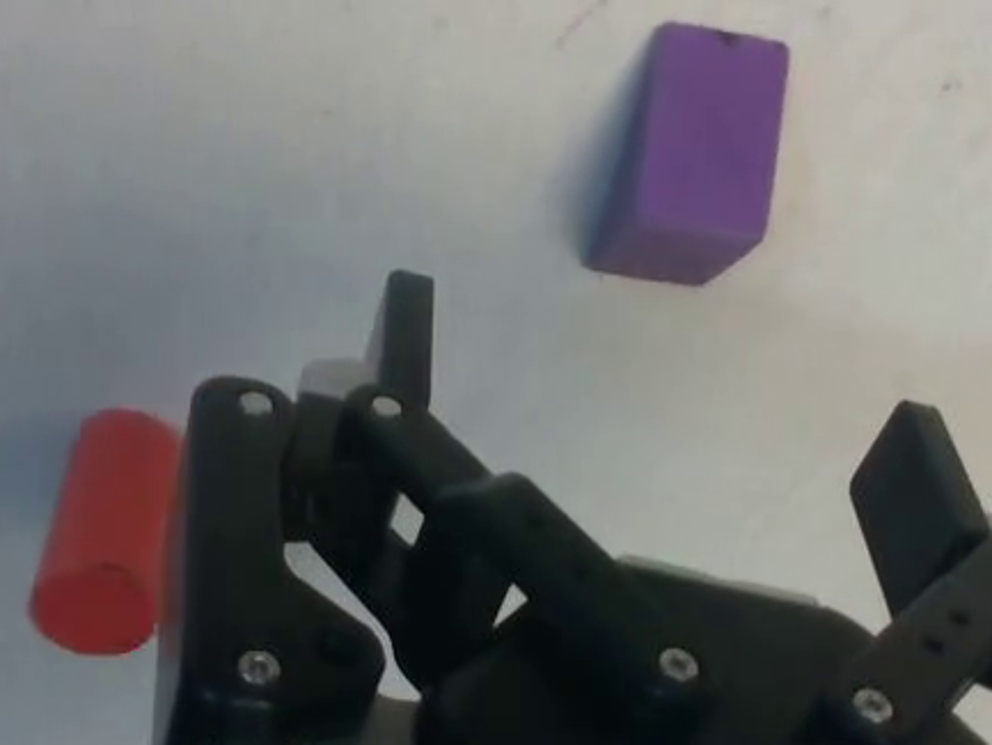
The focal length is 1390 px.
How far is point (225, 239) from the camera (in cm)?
31.9
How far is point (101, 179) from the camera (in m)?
0.31
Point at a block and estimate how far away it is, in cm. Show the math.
Pixel: (693, 152)
Endpoints: (621, 141), (775, 175)
Span in the image = sqrt((775 - 621)^2 + (175 - 141)^2) = 158 px
Real span ≈ 3.5 cm
Distance from the camera = focal length * real span / span in the image = 1390 * 3.5 / 158 = 30.8 cm
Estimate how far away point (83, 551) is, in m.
0.31
